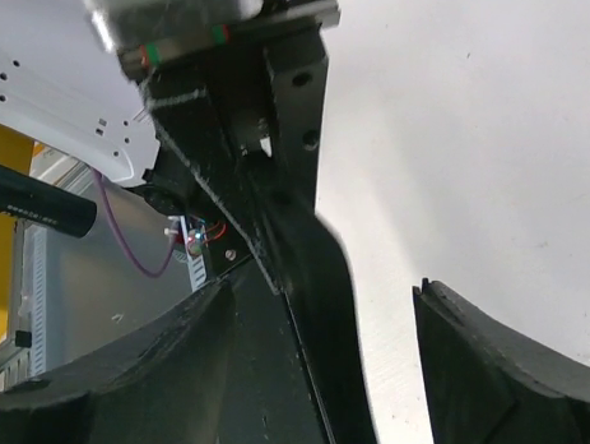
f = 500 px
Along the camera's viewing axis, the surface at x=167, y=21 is 125 millimeters out.
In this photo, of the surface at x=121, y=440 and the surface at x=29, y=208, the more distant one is the surface at x=29, y=208.
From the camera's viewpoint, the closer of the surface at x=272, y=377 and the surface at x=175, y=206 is the surface at x=272, y=377.
